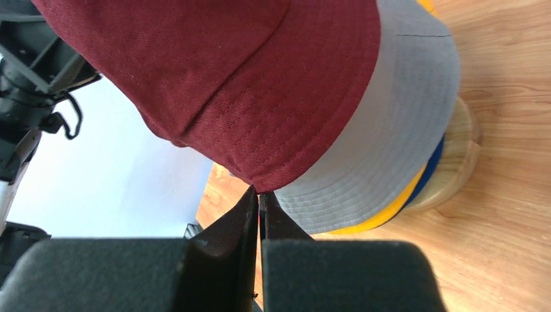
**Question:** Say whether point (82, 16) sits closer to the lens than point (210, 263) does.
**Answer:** No.

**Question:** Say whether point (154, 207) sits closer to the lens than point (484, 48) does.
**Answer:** No.

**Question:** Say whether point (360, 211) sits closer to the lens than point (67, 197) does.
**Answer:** Yes.

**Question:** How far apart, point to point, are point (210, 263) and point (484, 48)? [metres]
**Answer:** 0.368 m.

